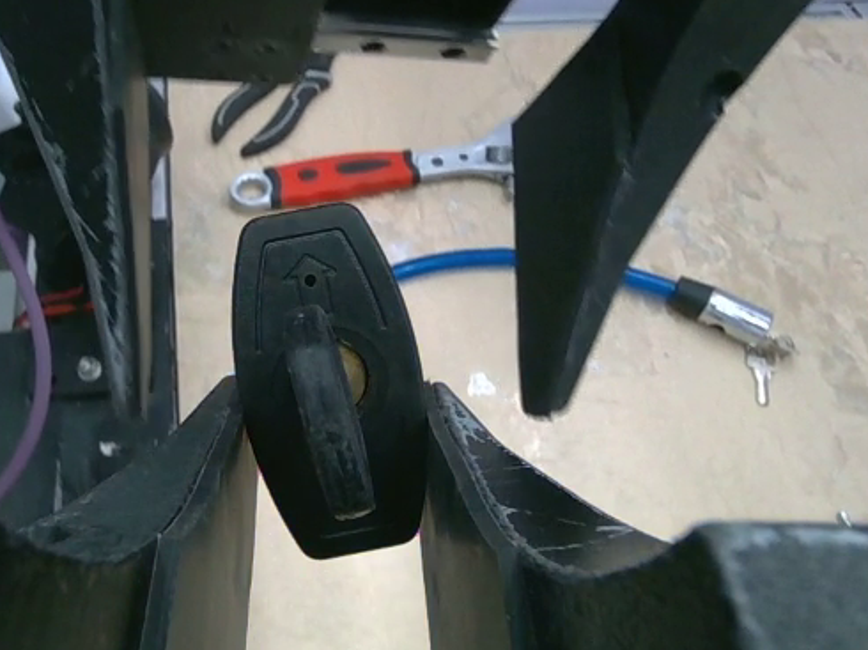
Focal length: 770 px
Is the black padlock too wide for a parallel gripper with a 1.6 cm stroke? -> Yes
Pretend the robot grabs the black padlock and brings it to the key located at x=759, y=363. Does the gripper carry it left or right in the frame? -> right
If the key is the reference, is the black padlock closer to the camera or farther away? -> closer
